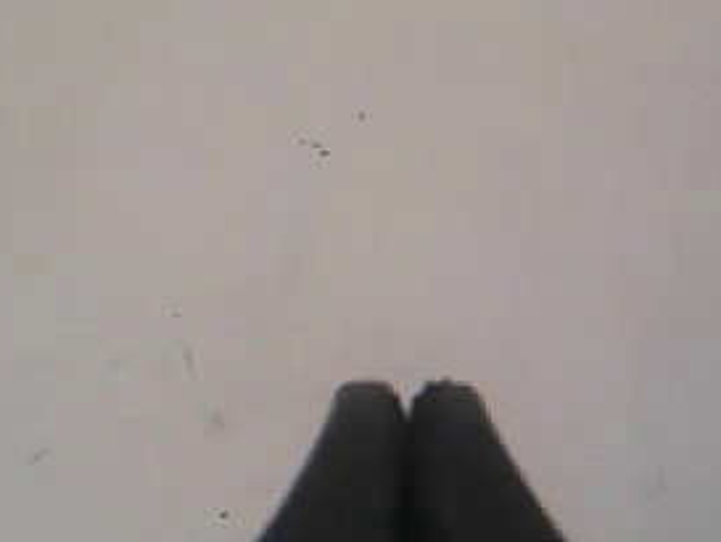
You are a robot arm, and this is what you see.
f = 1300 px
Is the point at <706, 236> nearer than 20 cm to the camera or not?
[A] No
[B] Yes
[A] No
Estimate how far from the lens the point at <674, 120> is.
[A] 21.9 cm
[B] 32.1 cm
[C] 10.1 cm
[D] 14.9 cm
[B] 32.1 cm
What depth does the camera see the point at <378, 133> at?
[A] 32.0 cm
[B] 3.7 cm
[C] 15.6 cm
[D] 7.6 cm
[A] 32.0 cm
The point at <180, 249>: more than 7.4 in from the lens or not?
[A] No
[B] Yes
[B] Yes
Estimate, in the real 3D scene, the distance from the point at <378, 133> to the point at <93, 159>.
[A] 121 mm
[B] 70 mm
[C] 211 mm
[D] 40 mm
[B] 70 mm
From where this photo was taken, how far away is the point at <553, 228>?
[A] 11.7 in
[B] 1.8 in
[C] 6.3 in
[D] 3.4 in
[A] 11.7 in
